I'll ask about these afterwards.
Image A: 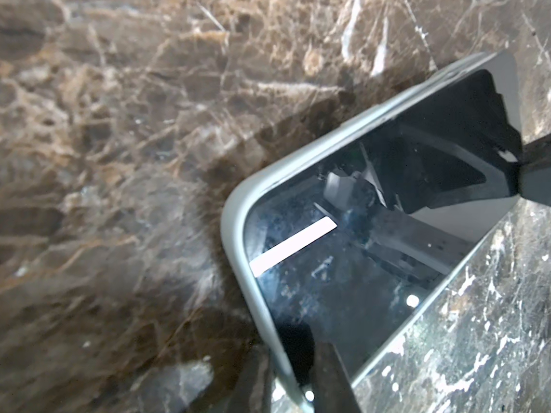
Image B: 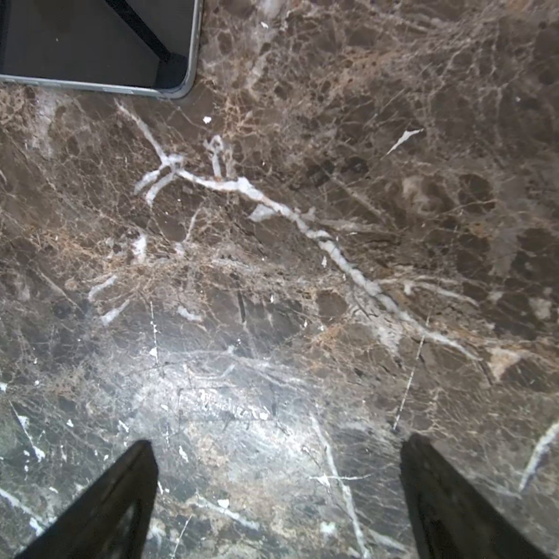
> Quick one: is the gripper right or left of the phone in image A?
left
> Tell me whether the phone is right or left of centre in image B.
left
